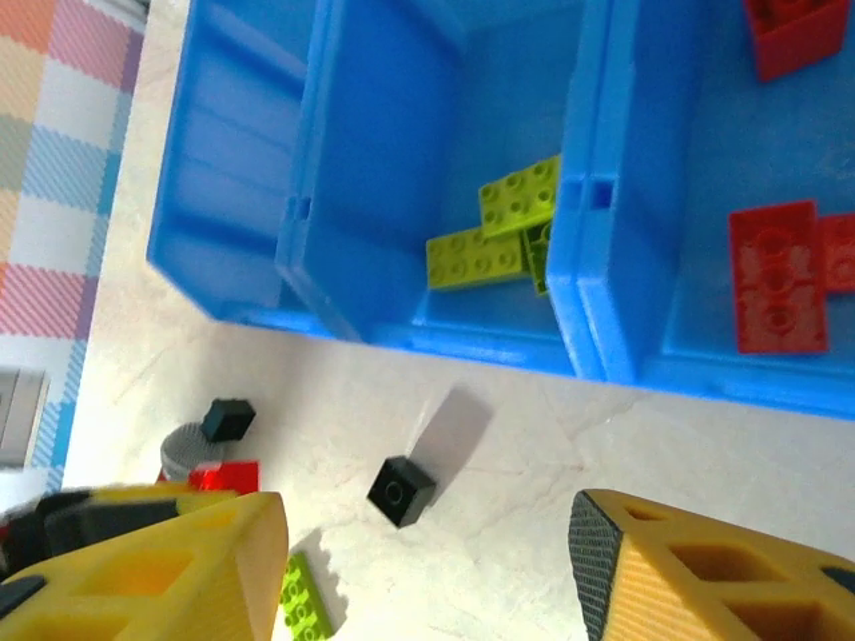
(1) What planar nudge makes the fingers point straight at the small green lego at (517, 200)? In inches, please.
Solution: right 1.9; up 0.3
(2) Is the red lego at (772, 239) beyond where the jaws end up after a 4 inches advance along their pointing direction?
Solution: yes
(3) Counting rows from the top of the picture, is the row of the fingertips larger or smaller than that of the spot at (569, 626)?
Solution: smaller
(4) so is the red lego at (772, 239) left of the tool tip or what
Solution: no
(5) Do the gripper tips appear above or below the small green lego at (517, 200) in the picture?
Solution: below
